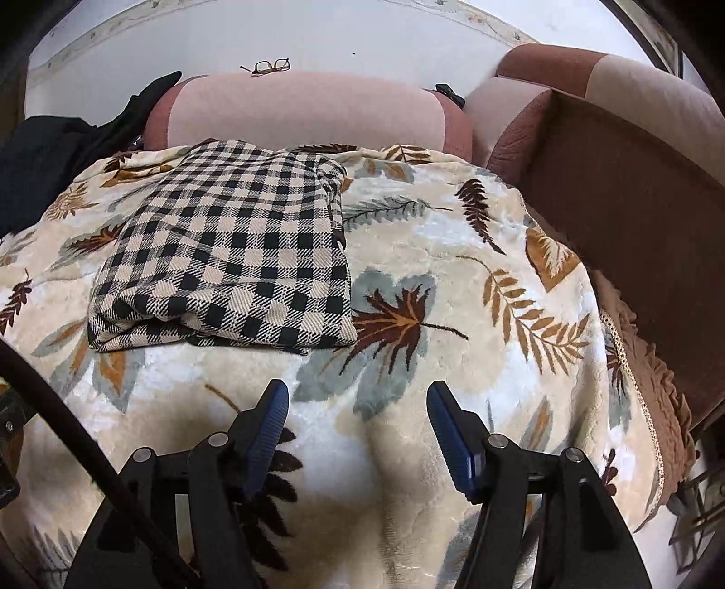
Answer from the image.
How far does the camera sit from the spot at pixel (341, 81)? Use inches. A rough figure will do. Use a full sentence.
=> From where the picture was taken, the spot at pixel (341, 81) is about 19in away.
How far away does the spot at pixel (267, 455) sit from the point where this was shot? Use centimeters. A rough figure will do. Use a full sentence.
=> The spot at pixel (267, 455) is at a depth of 8cm.
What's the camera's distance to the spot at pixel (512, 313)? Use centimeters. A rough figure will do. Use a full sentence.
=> Relative to the camera, the spot at pixel (512, 313) sits at a depth of 27cm.
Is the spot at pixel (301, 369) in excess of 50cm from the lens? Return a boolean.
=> False
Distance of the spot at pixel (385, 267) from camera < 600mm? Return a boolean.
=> True
